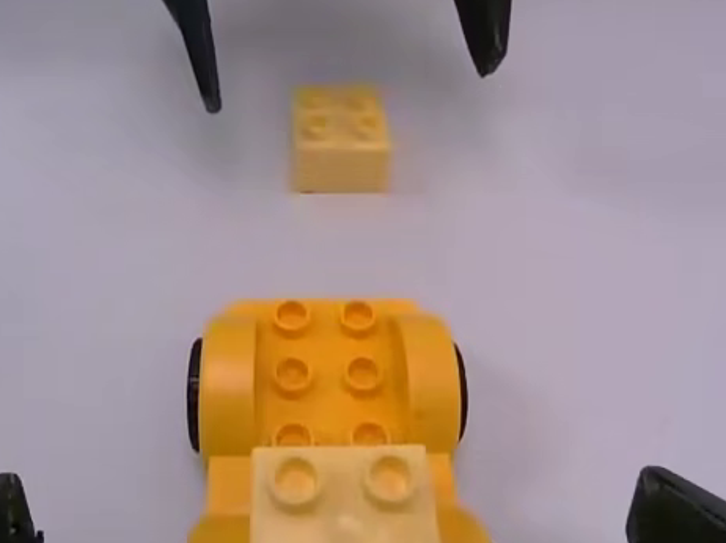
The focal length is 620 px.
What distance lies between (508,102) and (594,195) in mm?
58

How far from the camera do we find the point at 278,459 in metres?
0.108

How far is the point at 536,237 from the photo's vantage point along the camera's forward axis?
20.8cm

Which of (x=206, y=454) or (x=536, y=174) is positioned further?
(x=536, y=174)

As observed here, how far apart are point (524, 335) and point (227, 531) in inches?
4.14

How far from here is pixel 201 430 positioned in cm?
12.7

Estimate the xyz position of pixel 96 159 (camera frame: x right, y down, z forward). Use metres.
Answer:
(-0.094, -0.040, 0.212)

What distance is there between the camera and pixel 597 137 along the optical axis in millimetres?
248

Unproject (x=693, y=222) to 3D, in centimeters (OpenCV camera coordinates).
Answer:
(11.5, -1.7, 22.1)

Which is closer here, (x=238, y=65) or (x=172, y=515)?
(x=172, y=515)

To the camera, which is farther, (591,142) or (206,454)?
(591,142)

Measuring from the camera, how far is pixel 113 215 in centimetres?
19.5

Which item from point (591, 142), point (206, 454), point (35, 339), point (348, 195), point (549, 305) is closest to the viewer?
point (206, 454)

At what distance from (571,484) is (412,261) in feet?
0.258

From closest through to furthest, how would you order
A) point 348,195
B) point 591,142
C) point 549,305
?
point 549,305 → point 348,195 → point 591,142

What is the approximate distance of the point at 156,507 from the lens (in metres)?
0.138

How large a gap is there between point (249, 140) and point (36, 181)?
7.4 cm

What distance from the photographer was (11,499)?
3.42 inches

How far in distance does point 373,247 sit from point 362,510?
10.5cm

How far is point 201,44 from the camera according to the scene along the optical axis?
16.9cm

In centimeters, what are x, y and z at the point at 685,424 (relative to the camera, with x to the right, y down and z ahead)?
(8.6, 4.1, 16.8)

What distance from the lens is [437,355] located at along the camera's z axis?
13.7 centimetres

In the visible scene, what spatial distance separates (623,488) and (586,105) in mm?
166
